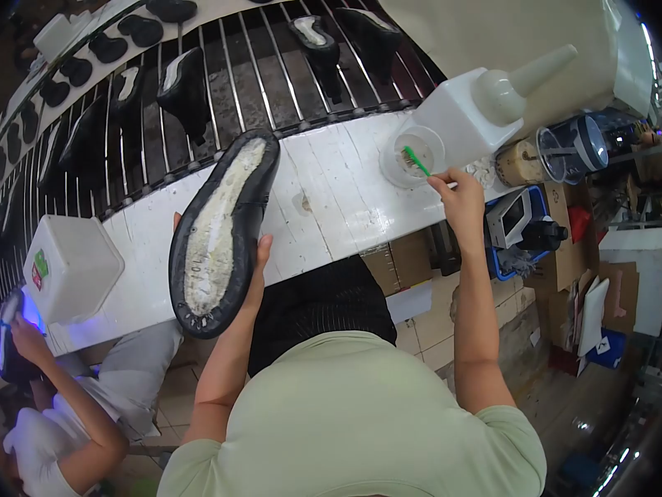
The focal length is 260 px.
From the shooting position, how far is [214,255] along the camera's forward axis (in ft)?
0.725

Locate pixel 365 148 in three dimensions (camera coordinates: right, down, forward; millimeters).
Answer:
(62, -180, 432)

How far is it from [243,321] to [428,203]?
370 millimetres

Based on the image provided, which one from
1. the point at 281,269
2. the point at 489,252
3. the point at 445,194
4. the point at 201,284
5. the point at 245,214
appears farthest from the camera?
the point at 489,252

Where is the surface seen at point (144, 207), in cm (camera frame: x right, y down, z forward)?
(-34.2, -7.5, 37.4)

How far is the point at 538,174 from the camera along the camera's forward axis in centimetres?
39.8

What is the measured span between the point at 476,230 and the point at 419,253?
695mm

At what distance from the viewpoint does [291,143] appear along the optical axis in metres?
0.413

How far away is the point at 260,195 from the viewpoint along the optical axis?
0.893ft

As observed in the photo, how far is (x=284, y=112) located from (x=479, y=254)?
0.580m

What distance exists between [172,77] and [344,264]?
20.89 inches

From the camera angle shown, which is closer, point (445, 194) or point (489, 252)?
point (445, 194)

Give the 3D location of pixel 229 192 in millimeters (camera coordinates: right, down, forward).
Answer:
(-104, -58, 245)

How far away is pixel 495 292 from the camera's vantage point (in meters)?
1.341

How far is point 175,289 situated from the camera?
0.203 m

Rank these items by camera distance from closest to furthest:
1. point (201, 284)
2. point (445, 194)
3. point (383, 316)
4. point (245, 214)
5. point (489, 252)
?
point (201, 284)
point (245, 214)
point (445, 194)
point (383, 316)
point (489, 252)

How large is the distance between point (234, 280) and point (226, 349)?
0.149m

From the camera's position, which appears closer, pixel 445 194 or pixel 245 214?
pixel 245 214

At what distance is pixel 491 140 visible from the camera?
0.998 ft

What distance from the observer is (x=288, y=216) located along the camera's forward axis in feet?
1.358

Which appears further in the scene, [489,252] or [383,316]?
[489,252]

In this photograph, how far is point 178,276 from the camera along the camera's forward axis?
0.673 feet

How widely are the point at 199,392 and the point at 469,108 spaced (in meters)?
0.587
